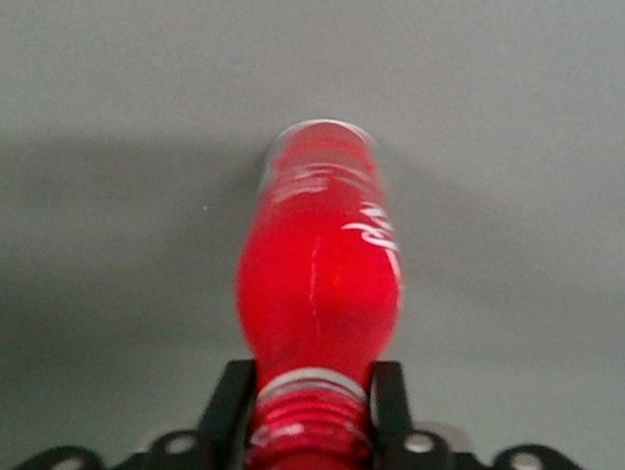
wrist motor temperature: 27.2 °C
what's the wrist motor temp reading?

The wrist motor temperature reads 27.2 °C.

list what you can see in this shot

A red bottle with white lettering, a pair of black gripper fingers and a plain grey surface.

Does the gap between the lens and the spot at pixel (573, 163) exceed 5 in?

yes

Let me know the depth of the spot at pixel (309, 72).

10.6 in

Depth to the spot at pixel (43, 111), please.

11.0 in

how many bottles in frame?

There is one bottle in the frame.

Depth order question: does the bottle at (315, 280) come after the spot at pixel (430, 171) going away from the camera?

no

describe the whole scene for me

A shiny red bottle with white script lettering sits between two black gripper fingers at the bottom of the view. The background is a plain grey surface with soft shadows on both sides of the bottle. The image is a bit grainy and soft.

